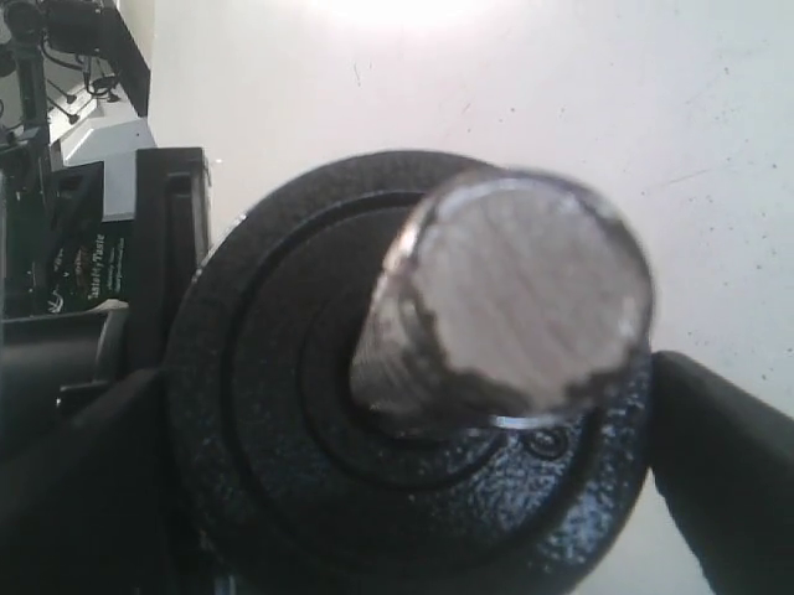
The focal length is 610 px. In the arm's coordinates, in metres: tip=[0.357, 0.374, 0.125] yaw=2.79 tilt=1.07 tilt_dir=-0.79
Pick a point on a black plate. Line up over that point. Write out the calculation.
Black plate: pixel (312, 496)
Where the gripper would land: (733, 391)
Offset right in the image: about 0.015 m, ignoring height (the point only appears left of the landing spot because of the viewpoint)
Offset up in the image: about -0.003 m
Image right, in the arm's axes = (cos(yaw), sin(yaw)) = (cos(2.79), sin(2.79)) = (-0.939, 0.344)
Image up, in the arm's axes = (-sin(yaw), cos(yaw)) = (-0.344, -0.939)
Move = offset right * image right + offset up * image up = 0.015 * (-0.939, 0.344) + (-0.003) * (-0.344, -0.939) = (-0.013, 0.008) m
Goal = tip + move = (0.357, 0.374) + (-0.013, 0.008) = (0.344, 0.382) m
Length of the move = sqrt((-0.013)^2 + 0.008^2) = 0.015 m
Lined up already (within 0.02 m)? 0.015 < 0.02, so yes
